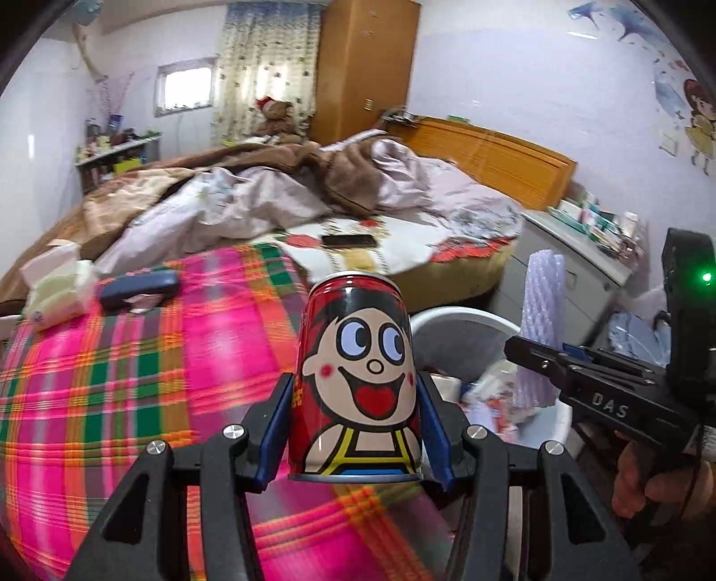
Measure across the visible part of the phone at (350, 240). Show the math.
Physical span: about 15.8 cm
Edge pixels: (321, 241), (376, 240)
Apparent span = sqrt((376 - 321)^2 + (241 - 240)^2) = 55 px
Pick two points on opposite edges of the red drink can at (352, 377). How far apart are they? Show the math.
Physical span: about 4.7 cm
Edge pixels: (294, 377), (416, 377)
Apparent span = 416 - 294 = 122 px
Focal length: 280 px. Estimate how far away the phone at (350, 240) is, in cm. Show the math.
Depth = focal length * physical span / apparent span = 280 * 15.8 / 55 = 80.4 cm
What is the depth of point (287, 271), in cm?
40.4
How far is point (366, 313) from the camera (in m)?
0.108
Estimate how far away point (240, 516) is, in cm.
4.4
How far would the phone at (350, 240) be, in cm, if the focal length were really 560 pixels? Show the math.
Depth = focal length * physical span / apparent span = 560 * 15.8 / 55 = 160.9 cm
